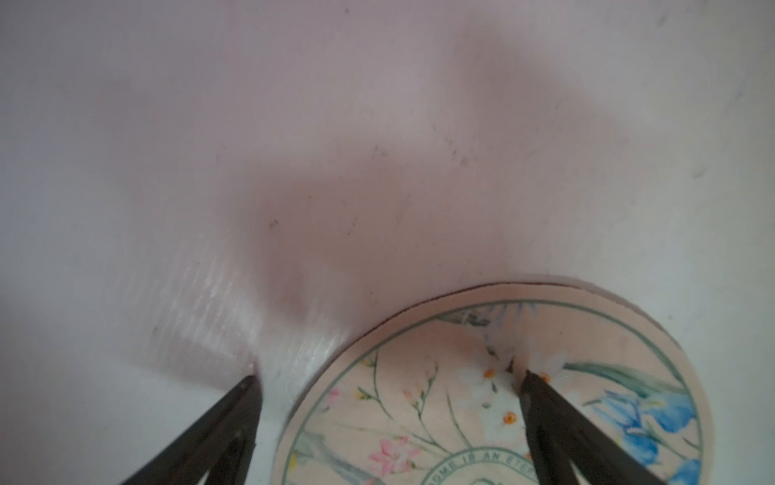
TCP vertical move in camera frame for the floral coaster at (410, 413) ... down
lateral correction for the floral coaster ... right: 0.8 cm
